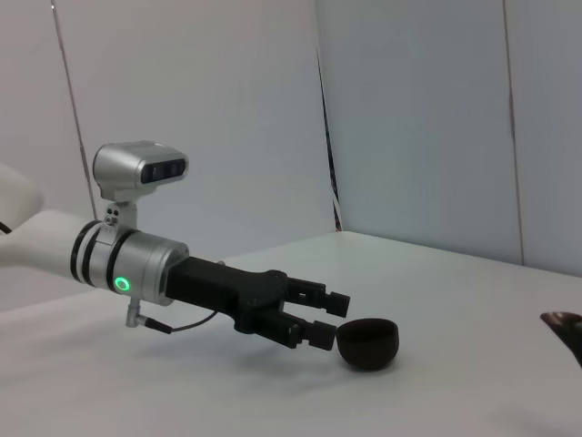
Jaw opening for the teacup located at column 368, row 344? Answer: 0.048 m
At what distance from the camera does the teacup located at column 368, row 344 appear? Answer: 0.425 m
